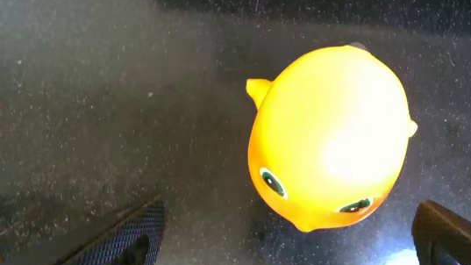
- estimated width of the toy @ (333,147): 6.1 cm.
